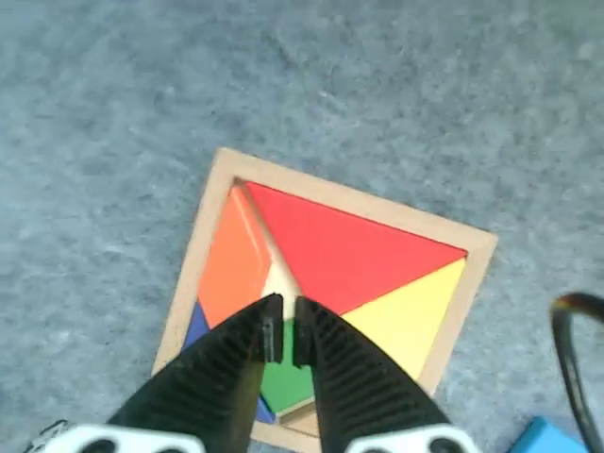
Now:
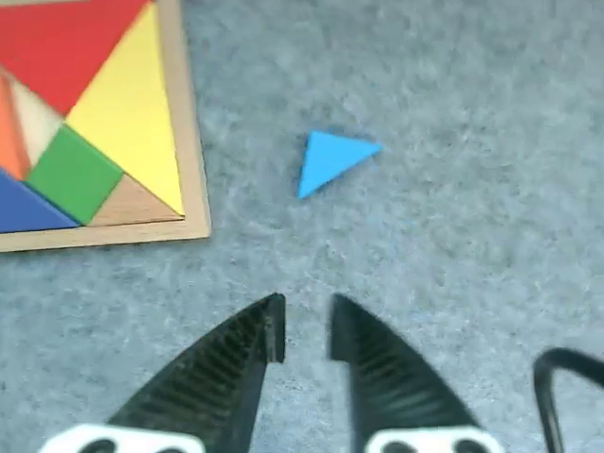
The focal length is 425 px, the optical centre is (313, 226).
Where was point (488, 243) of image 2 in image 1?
out of view
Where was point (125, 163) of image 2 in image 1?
hidden
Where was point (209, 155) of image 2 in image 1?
hidden
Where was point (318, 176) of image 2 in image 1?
out of view
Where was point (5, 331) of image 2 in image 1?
out of view
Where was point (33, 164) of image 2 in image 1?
hidden
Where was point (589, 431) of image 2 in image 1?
out of view
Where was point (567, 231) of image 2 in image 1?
out of view
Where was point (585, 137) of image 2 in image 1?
out of view
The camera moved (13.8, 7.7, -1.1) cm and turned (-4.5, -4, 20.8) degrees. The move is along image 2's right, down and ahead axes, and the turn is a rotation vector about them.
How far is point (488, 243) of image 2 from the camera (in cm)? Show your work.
Same point in image 1: out of view, so can't triangulate
Depth: about 22.2 cm
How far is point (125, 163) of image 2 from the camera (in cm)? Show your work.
Same point in image 1: hidden, so can't triangulate
Depth: about 20.2 cm
